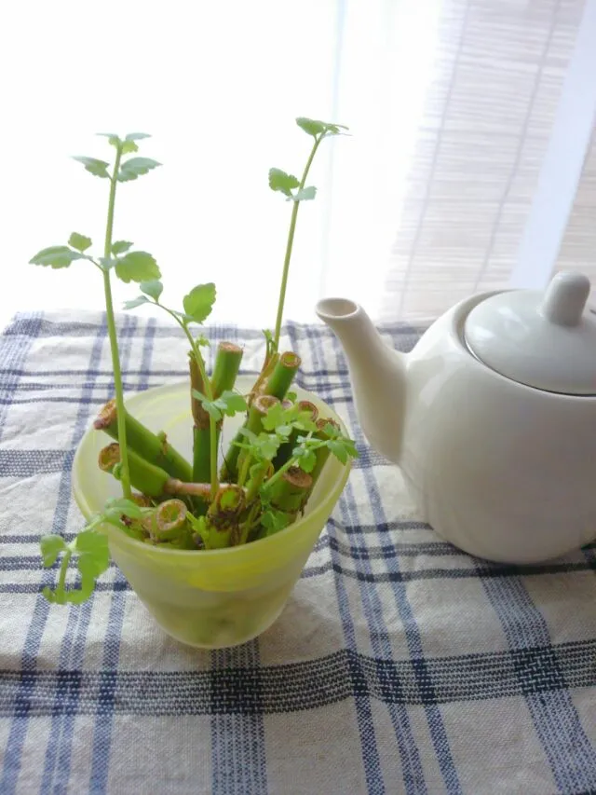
Prompt: Edge to edge, how wide is the leafy sprig at pixel column 86, row 551?
Response: 2 centimeters

Prompt: Along its longest axis, how long is the celery-like stem at pixel column 114, row 333?
Response: 11 centimeters

Prompt: Please work out how wide the yellow plastic cup at pixel column 207, row 574 is.
Response: 9 centimeters

